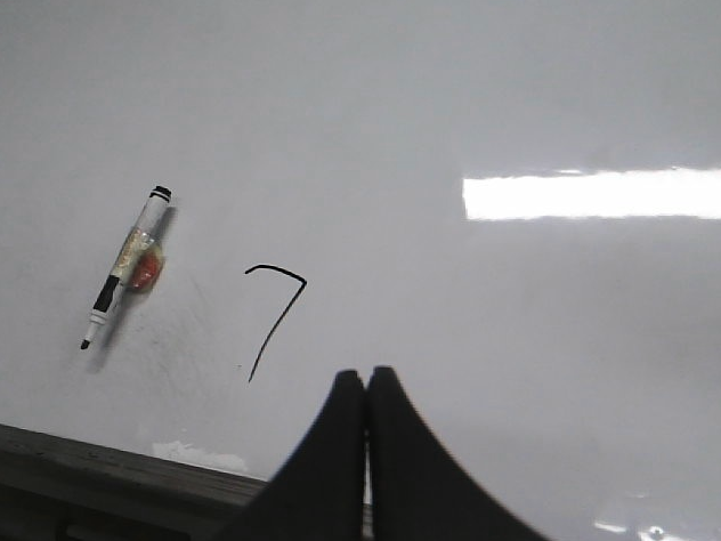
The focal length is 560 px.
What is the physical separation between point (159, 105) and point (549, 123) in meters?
0.349

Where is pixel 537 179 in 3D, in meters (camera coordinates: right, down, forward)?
(0.119, -0.061, 0.373)

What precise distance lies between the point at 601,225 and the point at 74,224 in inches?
16.83

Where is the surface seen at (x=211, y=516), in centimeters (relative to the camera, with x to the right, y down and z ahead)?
(-9.8, 16.3, 37.7)

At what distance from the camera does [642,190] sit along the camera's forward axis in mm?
347

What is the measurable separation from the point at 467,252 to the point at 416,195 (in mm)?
59

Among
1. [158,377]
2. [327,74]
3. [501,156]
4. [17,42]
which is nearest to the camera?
[501,156]

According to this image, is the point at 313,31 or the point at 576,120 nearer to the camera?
the point at 576,120

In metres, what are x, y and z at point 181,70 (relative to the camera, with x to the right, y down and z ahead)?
(-0.169, -0.189, 0.529)

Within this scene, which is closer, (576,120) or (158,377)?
(576,120)

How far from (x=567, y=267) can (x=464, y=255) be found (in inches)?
2.53

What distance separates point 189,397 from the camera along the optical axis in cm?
40.1

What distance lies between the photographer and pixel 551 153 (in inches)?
14.82

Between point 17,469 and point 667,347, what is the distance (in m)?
0.496

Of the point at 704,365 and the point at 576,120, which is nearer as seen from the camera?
the point at 704,365

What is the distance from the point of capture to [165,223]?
467 mm

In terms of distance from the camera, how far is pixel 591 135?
37.1cm

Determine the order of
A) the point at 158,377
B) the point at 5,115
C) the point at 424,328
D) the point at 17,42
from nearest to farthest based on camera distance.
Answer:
the point at 424,328 → the point at 158,377 → the point at 5,115 → the point at 17,42

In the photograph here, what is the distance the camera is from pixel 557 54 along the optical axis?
40.2 centimetres

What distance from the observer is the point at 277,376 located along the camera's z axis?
1.263 feet

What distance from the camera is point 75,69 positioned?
1.905 ft

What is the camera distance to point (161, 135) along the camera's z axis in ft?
1.656

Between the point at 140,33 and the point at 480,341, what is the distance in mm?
466
